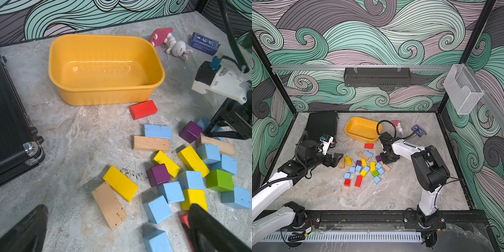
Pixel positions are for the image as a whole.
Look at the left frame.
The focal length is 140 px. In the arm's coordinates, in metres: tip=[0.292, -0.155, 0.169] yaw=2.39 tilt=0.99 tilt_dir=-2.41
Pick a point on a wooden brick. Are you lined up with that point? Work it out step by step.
Wooden brick: at (109, 205)
Going straight down, the gripper lands at: (107, 211)
Offset right in the picture ~ 0.003 m
Offset up in the picture ~ 0.008 m
Picture right, in the arm's axes = (cos(yaw), sin(yaw)) = (cos(2.39), sin(2.39)) = (-0.731, 0.683)
Picture up, in the arm's axes = (-sin(yaw), cos(yaw)) = (-0.683, -0.731)
Move = offset right * picture right + offset up * picture up = 0.003 * (-0.731, 0.683) + 0.008 * (-0.683, -0.731) = (-0.008, -0.004) m
Goal = tip + move = (0.292, -0.155) + (-0.008, -0.004) = (0.284, -0.159) m
Length of the move = sqrt((-0.008)**2 + (-0.004)**2) = 0.009 m
Lined up (within 0.02 m)? 0.009 < 0.02, so yes
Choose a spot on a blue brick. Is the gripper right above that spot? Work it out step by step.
Blue brick: at (158, 131)
Going straight down, the gripper lands at: (107, 211)
Offset right in the picture ~ 0.107 m
Offset up in the picture ~ 0.141 m
Picture right, in the arm's axes = (cos(yaw), sin(yaw)) = (cos(2.39), sin(2.39)) = (-0.731, 0.683)
Picture up, in the arm's axes = (-sin(yaw), cos(yaw)) = (-0.683, -0.731)
Move = offset right * picture right + offset up * picture up = 0.107 * (-0.731, 0.683) + 0.141 * (-0.683, -0.731) = (-0.175, -0.030) m
Goal = tip + move = (0.292, -0.155) + (-0.175, -0.030) = (0.117, -0.185) m
Length of the move = sqrt((-0.175)**2 + (-0.030)**2) = 0.178 m
Lined up (within 0.02 m)? 0.178 >= 0.02, so no
